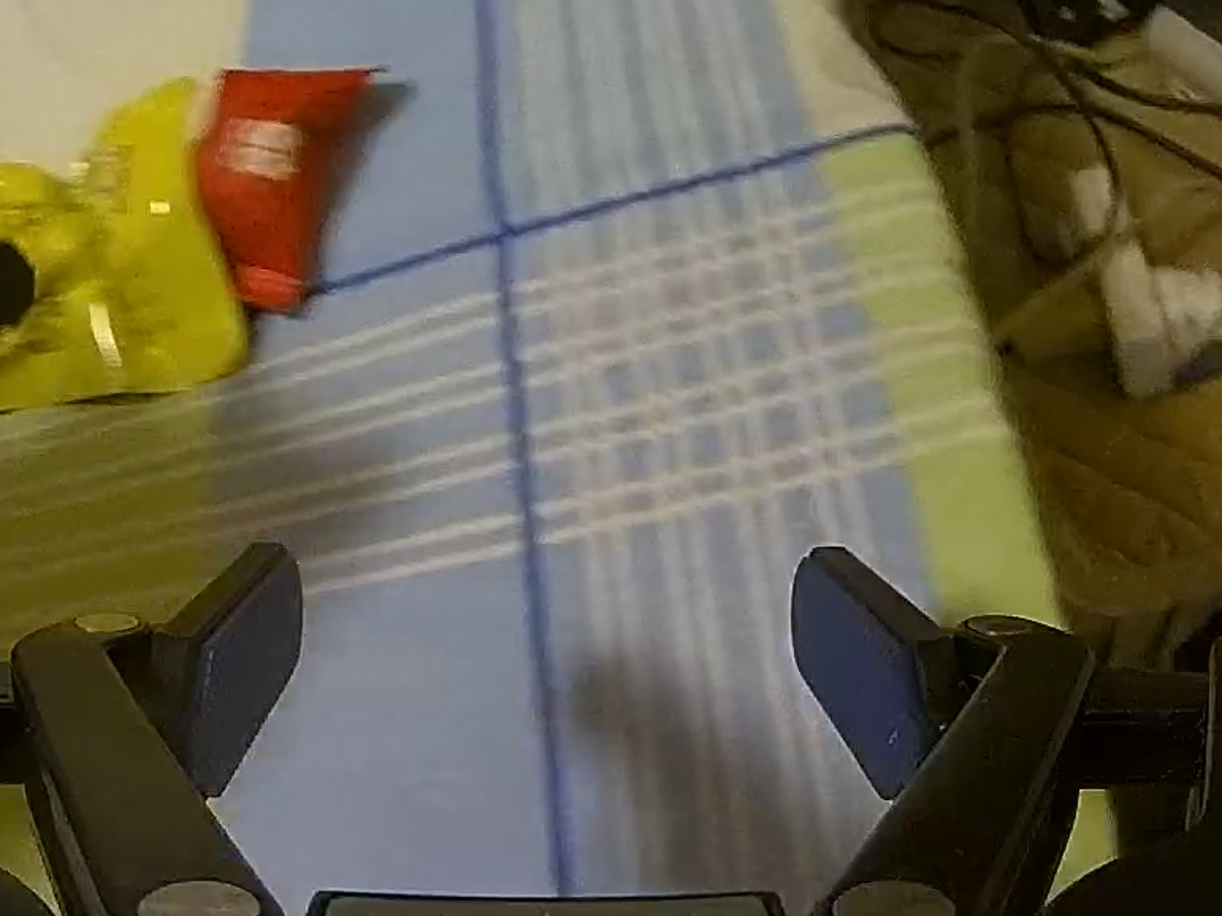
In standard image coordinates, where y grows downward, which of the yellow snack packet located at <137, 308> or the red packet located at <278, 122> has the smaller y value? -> the red packet
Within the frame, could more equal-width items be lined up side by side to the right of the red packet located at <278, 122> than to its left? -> yes
